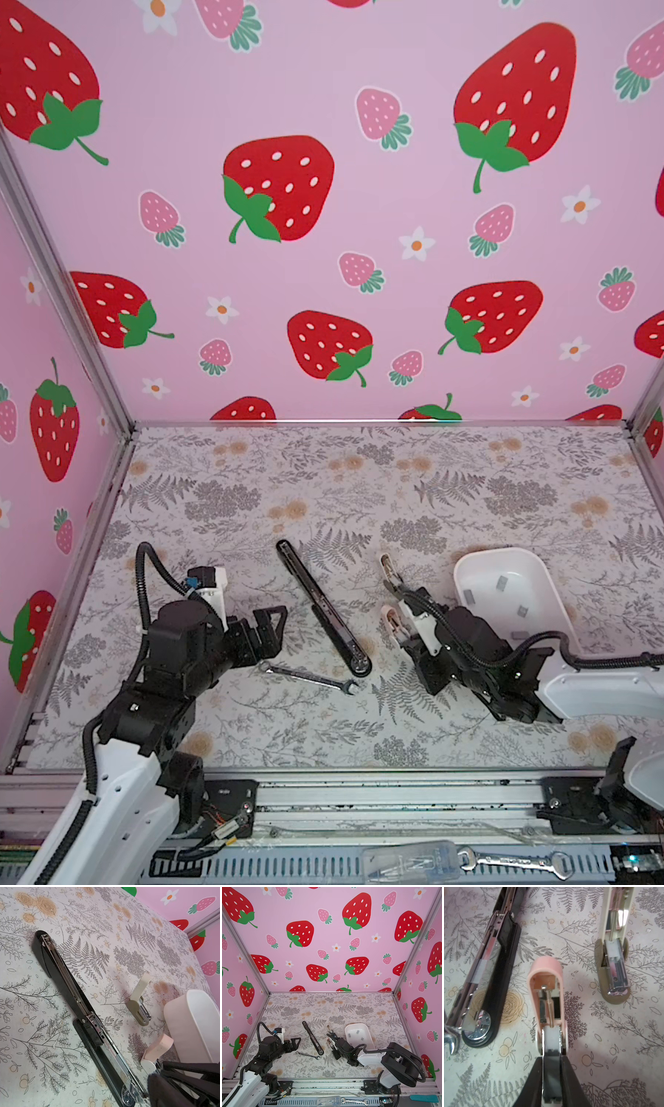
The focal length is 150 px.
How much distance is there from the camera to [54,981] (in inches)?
8.85

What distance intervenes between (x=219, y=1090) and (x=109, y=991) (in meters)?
0.207

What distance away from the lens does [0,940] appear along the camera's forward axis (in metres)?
0.191

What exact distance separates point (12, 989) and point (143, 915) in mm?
530

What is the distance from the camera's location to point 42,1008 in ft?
0.672

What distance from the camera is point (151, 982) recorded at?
0.445 meters

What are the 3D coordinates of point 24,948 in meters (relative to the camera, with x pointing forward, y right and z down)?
(0.214, -0.133, -0.071)

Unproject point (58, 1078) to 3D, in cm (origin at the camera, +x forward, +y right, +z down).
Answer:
(19.0, -6.8, 10.0)

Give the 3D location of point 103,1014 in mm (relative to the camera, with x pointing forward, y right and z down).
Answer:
(284, -14, 31)

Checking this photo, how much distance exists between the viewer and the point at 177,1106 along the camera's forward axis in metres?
0.077

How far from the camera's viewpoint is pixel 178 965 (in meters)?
0.626

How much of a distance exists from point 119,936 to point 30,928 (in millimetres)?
248

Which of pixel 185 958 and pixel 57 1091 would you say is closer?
pixel 57 1091

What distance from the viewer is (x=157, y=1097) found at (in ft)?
0.303

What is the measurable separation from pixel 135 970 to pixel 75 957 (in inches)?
7.02

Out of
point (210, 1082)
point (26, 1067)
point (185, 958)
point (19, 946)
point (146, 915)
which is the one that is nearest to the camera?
point (26, 1067)

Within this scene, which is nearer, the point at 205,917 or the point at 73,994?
the point at 73,994

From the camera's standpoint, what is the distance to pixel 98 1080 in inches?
9.13

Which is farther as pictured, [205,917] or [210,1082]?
[205,917]

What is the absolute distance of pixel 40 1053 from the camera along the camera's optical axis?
0.183 m

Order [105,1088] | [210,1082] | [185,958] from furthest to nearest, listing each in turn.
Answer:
[185,958] > [210,1082] > [105,1088]

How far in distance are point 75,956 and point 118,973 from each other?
0.113 metres

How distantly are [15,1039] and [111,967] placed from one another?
24.2 centimetres
